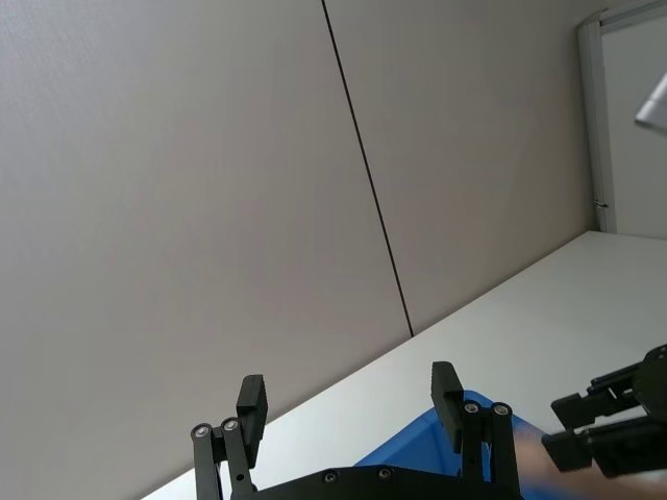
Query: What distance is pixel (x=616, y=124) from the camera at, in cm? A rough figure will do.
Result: That's 66 cm.
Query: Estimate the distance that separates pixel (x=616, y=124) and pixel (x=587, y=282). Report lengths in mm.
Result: Approximately 270 mm.
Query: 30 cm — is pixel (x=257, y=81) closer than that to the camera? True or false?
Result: false
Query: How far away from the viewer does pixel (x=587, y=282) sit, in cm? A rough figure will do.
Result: 61 cm, roughly.
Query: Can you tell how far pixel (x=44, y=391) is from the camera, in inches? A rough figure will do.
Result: The depth is 16 in.
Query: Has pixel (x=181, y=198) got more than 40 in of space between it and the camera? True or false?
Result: false
